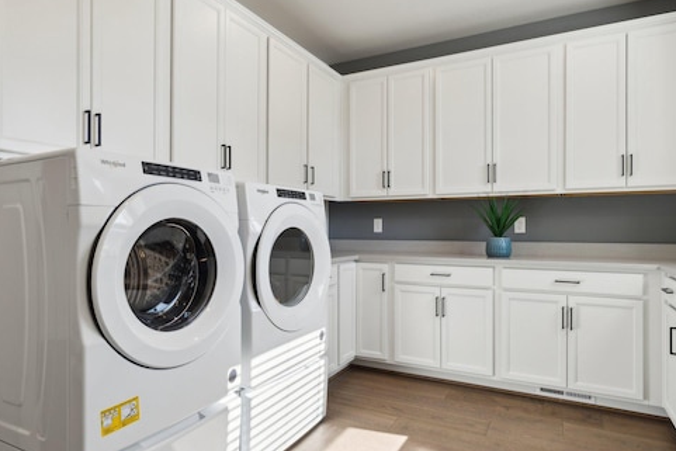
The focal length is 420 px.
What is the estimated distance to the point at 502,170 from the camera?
2810mm

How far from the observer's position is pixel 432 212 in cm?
338

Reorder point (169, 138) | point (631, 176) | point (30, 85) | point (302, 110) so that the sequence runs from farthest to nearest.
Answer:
1. point (302, 110)
2. point (631, 176)
3. point (169, 138)
4. point (30, 85)

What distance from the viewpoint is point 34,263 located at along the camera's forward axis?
1310mm

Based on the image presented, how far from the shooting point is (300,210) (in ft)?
7.16

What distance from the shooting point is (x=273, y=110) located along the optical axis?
2660 millimetres

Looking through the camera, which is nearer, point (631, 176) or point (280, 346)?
point (280, 346)

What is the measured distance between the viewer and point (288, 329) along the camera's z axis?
6.79 feet

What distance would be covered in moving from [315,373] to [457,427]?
813 mm

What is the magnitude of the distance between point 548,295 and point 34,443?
2514 mm

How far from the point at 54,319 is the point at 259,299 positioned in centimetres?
80

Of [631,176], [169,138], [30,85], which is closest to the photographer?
[30,85]

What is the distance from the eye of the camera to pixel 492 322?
2.71 m

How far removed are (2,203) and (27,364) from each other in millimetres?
519

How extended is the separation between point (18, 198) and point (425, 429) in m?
2.08

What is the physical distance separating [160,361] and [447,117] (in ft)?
7.92

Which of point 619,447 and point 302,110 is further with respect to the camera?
point 302,110

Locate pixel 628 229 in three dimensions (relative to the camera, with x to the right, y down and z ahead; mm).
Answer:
(1930, 26, 2741)

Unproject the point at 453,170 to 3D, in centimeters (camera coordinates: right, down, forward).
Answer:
(82, -39, 297)

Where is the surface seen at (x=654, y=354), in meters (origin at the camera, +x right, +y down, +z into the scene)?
(1.74, 0.71, 2.28)

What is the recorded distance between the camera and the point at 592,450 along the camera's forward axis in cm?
203

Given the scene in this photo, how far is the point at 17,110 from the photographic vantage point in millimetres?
1439
